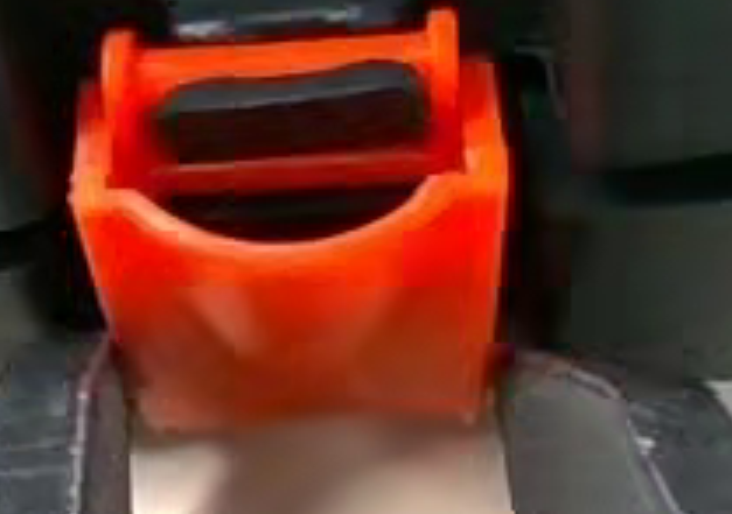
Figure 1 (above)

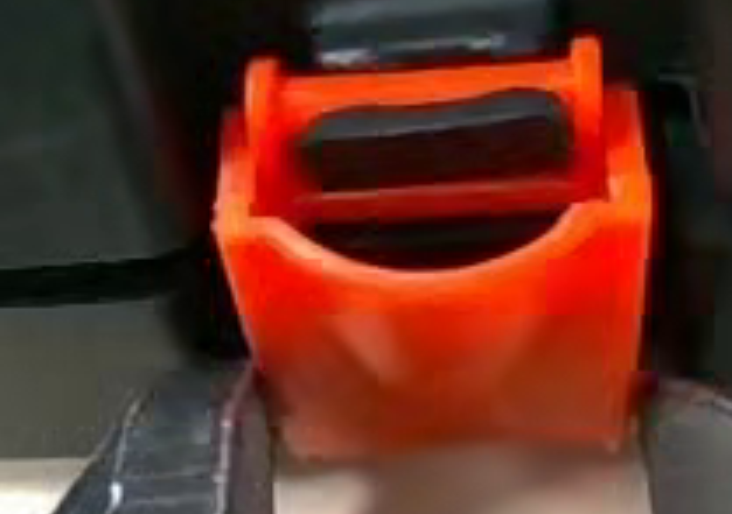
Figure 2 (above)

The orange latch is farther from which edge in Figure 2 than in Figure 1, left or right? left
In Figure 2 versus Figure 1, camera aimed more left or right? left
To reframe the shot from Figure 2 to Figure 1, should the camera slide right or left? right
